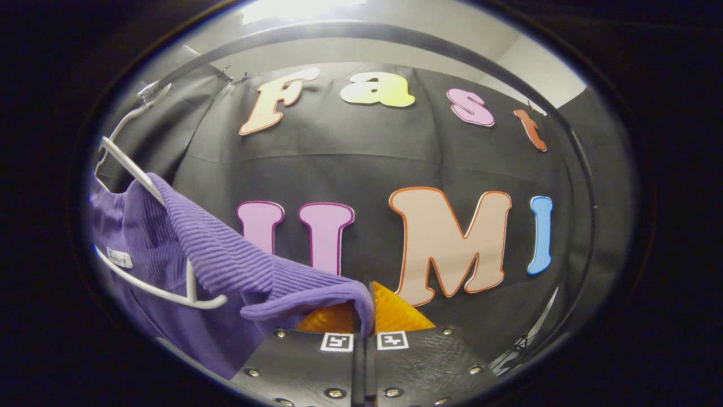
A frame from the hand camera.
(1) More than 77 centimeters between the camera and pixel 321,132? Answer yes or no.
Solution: No
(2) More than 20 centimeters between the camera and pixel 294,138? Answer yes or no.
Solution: Yes
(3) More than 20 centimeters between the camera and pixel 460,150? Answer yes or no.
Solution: Yes
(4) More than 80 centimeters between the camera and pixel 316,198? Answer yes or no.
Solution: No
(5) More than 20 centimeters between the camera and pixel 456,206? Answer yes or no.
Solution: Yes
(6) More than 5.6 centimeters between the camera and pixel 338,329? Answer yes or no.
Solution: Yes
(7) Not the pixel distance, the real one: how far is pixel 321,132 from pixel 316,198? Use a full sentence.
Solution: Pixel 321,132 and pixel 316,198 sit about 20.2 centimeters from each other.
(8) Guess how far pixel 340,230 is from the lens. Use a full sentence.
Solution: In camera coordinates, pixel 340,230 has a depth of 35.3 centimeters.
